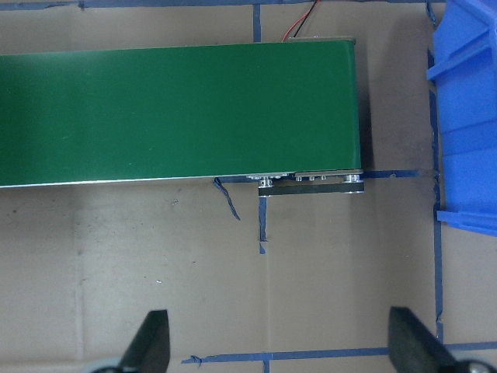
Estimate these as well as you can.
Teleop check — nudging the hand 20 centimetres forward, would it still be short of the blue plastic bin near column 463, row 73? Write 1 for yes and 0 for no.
1
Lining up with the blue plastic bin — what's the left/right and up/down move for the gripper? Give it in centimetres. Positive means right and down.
(23.7, -16.0)
